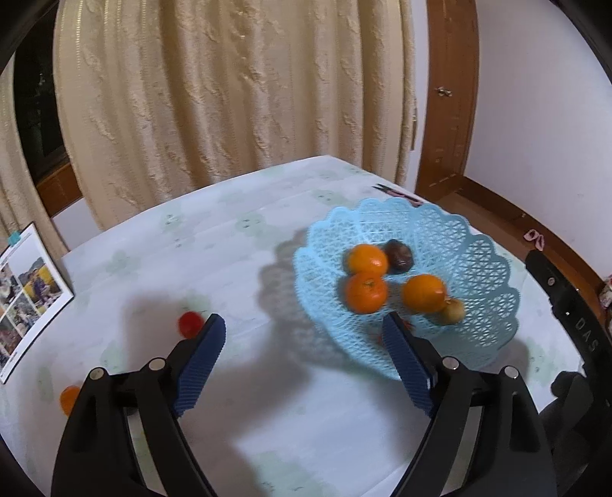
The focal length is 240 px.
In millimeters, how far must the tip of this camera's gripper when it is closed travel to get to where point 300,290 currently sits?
42

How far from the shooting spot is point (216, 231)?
1.064 feet

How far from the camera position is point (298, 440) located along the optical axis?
130mm

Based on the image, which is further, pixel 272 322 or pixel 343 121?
pixel 343 121

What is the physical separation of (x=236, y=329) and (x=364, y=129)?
854mm

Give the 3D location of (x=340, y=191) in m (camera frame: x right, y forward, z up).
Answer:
(0.064, 0.394, 0.105)

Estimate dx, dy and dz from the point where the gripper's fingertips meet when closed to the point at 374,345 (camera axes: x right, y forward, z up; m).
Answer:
(0.059, 0.048, -0.043)

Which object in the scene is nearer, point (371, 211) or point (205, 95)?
point (371, 211)

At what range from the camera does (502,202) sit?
1.603 metres

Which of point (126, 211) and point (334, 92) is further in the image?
point (334, 92)

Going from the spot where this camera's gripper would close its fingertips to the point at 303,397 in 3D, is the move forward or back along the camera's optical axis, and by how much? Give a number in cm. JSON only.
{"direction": "forward", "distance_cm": 2.8}

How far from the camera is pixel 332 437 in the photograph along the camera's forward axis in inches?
5.16

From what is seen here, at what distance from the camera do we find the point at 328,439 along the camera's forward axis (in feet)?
0.427

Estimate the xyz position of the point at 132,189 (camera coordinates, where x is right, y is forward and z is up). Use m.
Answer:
(-0.455, 0.488, 0.169)

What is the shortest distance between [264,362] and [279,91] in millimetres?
725

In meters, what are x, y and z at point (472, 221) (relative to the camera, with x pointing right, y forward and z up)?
(1.428, 1.605, 0.261)

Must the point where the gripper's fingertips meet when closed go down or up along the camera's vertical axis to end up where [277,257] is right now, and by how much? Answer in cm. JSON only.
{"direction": "up", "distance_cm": 2.9}

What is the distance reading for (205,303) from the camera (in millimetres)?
231

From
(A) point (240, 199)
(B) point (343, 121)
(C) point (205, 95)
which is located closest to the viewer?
(A) point (240, 199)

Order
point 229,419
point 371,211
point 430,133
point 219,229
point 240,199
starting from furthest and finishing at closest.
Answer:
point 430,133
point 240,199
point 219,229
point 371,211
point 229,419

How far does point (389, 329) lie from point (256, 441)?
5.15 inches

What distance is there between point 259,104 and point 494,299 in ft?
2.015

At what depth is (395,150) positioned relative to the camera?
85.1 cm

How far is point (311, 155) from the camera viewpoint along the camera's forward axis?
758 mm

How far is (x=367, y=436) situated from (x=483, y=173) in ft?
8.057

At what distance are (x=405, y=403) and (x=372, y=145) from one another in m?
0.880

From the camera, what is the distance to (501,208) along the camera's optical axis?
1.640 m
